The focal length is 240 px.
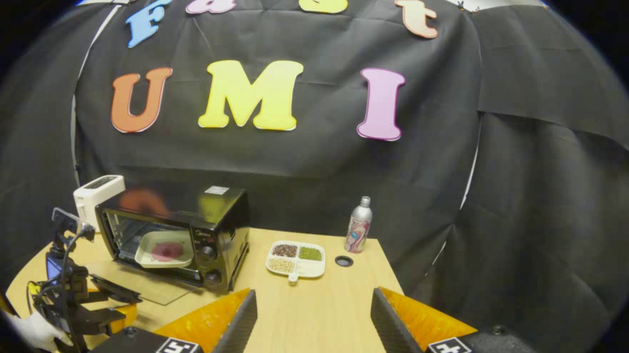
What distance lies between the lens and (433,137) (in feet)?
2.456

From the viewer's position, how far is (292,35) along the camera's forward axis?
0.680 metres

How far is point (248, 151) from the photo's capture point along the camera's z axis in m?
0.744

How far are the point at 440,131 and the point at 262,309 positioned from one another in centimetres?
84.3

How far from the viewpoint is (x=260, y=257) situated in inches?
23.83

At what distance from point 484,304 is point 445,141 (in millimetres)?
696

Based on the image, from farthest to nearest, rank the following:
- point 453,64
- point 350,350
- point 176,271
point 453,64 → point 176,271 → point 350,350

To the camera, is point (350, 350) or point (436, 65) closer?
point (350, 350)

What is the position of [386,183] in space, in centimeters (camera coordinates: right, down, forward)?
(25.6, 2.3, 78.6)

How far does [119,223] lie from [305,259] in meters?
0.529

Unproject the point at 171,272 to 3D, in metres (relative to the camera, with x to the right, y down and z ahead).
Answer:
(-0.347, 0.250, 0.426)

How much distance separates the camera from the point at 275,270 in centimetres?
53.0

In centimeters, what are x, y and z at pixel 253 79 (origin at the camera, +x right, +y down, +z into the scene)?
(-20.2, -38.3, 70.4)

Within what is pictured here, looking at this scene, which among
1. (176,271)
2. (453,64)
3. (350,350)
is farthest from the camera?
(453,64)

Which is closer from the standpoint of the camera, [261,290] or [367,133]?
[261,290]

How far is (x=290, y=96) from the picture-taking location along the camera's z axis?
72.1cm

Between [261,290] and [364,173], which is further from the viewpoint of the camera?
[364,173]

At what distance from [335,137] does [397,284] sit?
1.781 ft

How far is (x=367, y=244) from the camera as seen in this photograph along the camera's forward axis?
737 mm

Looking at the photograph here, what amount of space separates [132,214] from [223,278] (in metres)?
0.265

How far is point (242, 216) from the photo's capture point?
1.833ft

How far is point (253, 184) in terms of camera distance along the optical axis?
768 mm

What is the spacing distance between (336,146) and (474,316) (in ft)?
2.901
